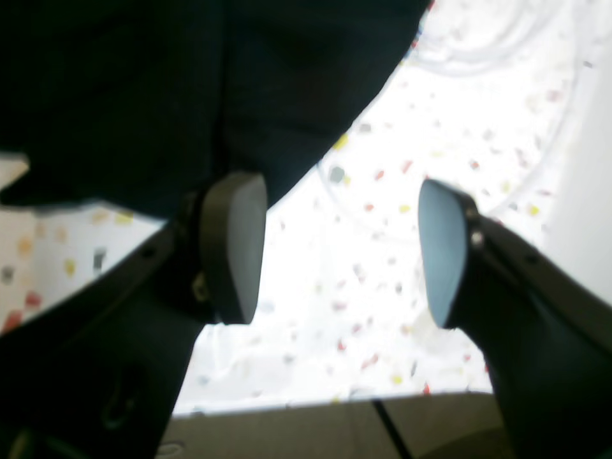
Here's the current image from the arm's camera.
By my estimate, pixel (482, 128) is 10.5 inches from the camera.
Measured in 3D, the distance from pixel (34, 99) to pixel (172, 93) is 2.7 inches.
The camera is separated from pixel (279, 296) by 10.2 inches.
Pixel (310, 322) lies at a distance from pixel (77, 41) of about 8.8 inches.
Looking at pixel (416, 282) and pixel (34, 99), what sits nearer the lens is pixel (34, 99).
From pixel (416, 282) to pixel (279, 296) it is 4.5 inches.
